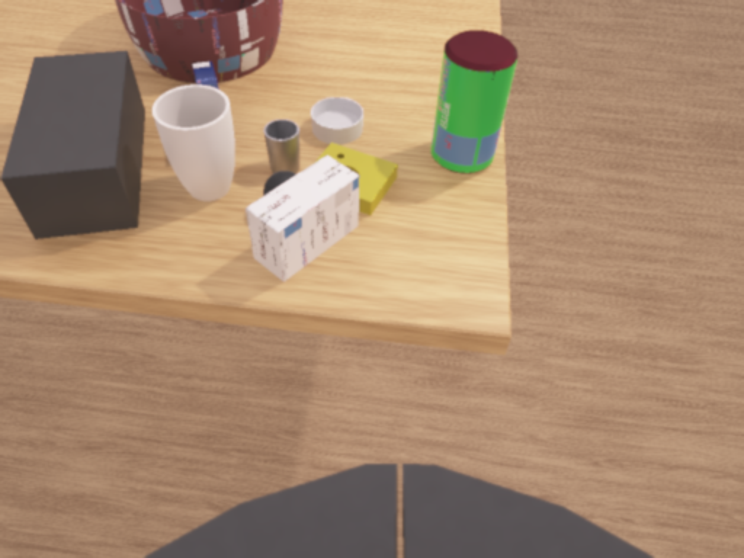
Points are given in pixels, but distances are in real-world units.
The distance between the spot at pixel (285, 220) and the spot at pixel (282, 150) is 0.12 m.
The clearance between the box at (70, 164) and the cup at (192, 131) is 0.03 m.
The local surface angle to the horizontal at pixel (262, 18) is 87 degrees.
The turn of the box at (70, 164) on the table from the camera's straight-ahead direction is 13 degrees.
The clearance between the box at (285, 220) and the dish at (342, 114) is 0.09 m.
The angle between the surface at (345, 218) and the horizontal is 90 degrees.
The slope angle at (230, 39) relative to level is 85 degrees.
